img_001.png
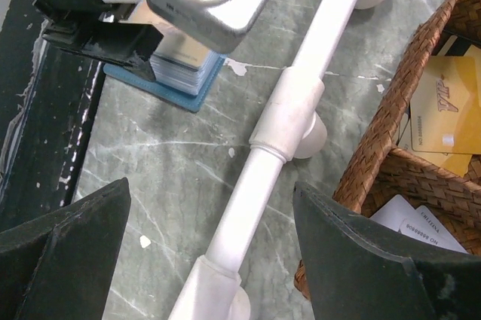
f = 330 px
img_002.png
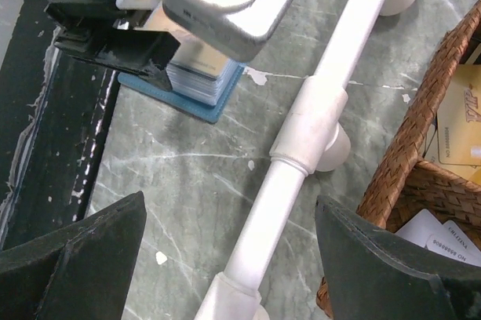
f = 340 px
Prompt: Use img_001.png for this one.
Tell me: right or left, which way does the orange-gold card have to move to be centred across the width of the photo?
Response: left

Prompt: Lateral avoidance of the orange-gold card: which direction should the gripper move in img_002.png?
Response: left

